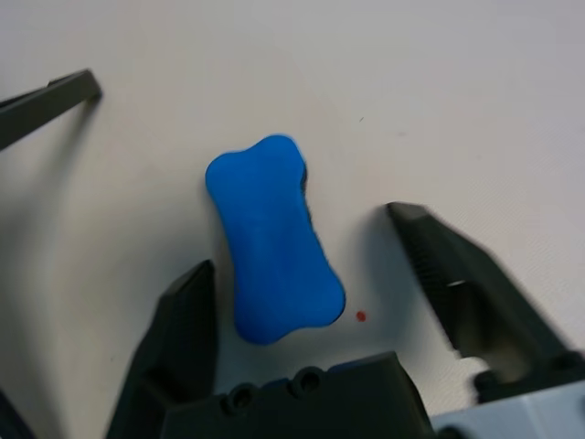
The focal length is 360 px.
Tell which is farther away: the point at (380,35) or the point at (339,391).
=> The point at (380,35).
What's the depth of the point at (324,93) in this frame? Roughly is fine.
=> 148 millimetres.
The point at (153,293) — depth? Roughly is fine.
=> 144 millimetres.
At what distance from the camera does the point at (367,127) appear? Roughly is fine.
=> 145 millimetres.
